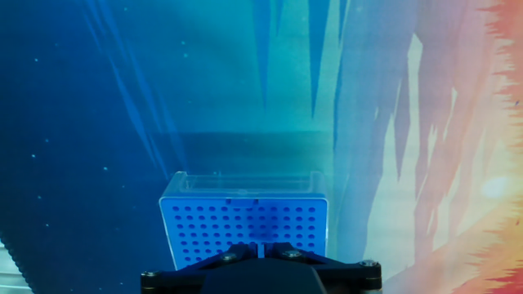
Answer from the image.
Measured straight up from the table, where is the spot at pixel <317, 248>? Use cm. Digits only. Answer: 3
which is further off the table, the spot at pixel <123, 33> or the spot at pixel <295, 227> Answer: spot at pixel <295, 227>
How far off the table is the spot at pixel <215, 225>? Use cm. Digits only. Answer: 3
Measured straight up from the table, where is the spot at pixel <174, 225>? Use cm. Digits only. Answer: 3
